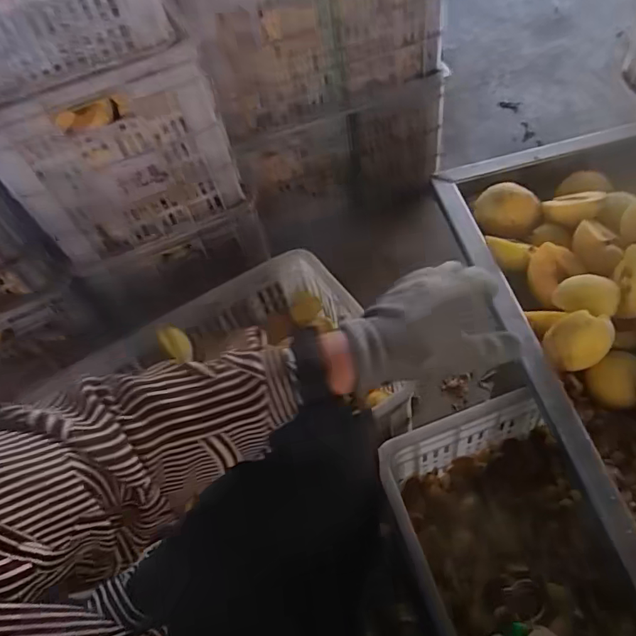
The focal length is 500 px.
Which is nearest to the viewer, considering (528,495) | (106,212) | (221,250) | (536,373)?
(536,373)

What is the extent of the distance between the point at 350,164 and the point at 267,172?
0.651 feet

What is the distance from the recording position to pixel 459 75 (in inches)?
64.48

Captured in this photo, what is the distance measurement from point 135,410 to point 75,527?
85mm

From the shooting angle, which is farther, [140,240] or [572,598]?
[140,240]

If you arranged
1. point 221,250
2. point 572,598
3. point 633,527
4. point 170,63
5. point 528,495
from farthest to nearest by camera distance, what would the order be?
point 221,250, point 170,63, point 528,495, point 572,598, point 633,527

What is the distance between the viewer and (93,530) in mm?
309

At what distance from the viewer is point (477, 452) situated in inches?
27.84

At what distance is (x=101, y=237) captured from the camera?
936 millimetres

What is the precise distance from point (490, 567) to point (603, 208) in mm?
470

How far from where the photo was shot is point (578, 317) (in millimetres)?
465

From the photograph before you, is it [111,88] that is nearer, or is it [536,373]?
[536,373]

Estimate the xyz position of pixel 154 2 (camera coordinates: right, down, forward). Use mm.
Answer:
(-203, -395, 750)

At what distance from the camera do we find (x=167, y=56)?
2.581ft

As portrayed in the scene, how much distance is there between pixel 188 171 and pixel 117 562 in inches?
27.28

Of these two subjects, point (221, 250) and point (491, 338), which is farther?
point (221, 250)

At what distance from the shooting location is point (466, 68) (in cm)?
166.7

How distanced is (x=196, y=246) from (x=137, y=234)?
0.358 ft

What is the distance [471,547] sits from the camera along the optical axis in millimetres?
621

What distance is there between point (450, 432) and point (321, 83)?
0.775m

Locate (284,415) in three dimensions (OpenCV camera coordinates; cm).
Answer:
(-2.4, 7.6, 37.4)

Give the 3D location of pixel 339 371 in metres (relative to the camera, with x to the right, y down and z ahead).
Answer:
(0.017, 0.042, 0.374)

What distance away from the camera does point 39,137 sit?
80.3 centimetres
